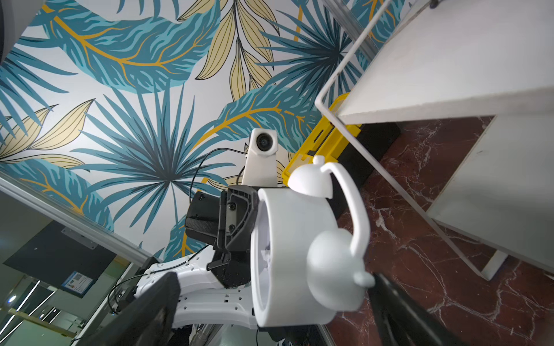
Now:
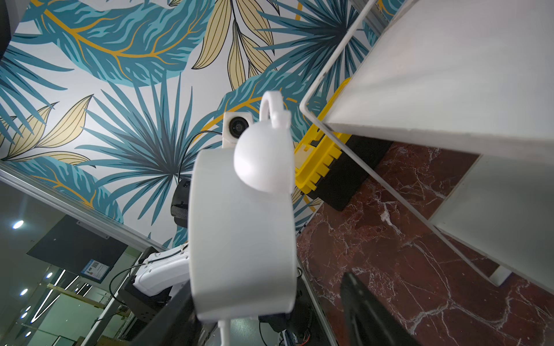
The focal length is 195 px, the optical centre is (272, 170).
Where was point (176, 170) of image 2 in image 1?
[173, 177]
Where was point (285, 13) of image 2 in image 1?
[284, 34]
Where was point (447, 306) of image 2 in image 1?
[444, 303]
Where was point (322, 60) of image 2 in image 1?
[318, 78]
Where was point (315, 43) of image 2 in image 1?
[311, 62]
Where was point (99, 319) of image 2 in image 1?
[77, 339]
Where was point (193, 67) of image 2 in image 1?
[196, 78]
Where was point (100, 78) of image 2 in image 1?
[103, 83]
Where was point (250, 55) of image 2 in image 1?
[251, 70]
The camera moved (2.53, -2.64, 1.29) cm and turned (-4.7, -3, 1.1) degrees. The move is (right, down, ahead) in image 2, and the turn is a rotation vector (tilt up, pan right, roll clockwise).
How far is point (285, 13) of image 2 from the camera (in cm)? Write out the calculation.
Match in image 1: (284, 34)
Lens distortion: small, but non-square pixels can throw off triangulation
Depth ≈ 58.9 cm
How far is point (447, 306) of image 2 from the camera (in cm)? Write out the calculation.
Match in image 1: (444, 303)
Lens distortion: small, but non-square pixels can throw off triangulation
Depth ≈ 29.2 cm
